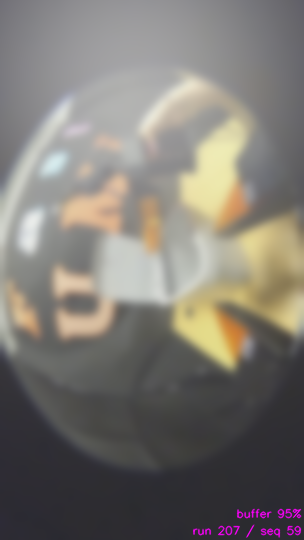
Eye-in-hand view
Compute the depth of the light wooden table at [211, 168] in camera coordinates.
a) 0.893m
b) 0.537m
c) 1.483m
b
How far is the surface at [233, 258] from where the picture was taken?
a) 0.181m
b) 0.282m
b
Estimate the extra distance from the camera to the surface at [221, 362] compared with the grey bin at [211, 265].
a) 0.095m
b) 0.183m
b
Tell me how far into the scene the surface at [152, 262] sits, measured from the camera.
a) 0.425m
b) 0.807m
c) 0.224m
a
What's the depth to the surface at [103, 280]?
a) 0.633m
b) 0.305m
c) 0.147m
b
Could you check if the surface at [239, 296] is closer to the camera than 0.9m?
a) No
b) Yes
b
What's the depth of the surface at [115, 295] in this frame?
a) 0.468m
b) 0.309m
b
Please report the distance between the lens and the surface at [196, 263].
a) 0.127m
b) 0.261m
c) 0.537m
c
